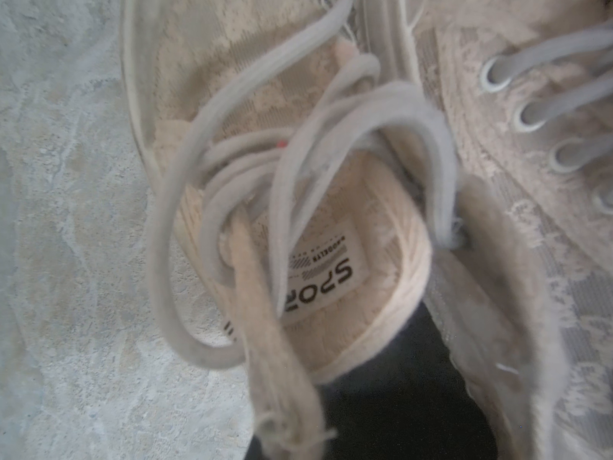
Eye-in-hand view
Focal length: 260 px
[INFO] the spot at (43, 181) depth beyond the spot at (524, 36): 1.1 in
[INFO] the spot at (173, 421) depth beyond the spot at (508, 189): 1.4 in
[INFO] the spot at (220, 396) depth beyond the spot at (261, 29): 1.3 in
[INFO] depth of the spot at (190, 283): 5.4 in
